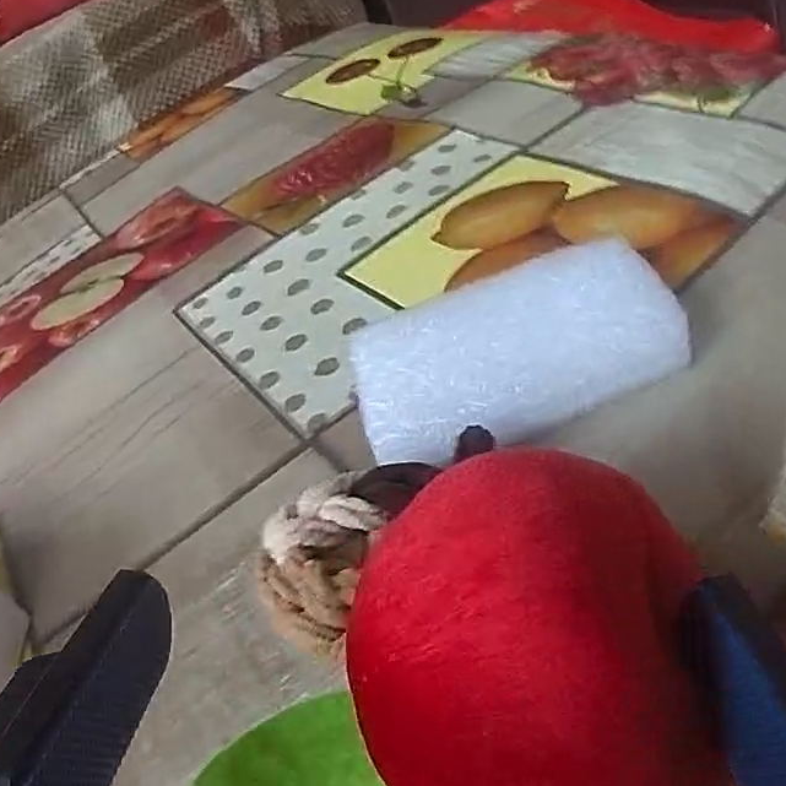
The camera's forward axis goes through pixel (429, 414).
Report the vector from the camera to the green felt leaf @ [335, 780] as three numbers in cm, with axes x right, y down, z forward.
(-1.8, 7.6, 13.6)
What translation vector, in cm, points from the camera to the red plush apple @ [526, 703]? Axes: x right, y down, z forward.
(1.3, 3.9, 9.2)
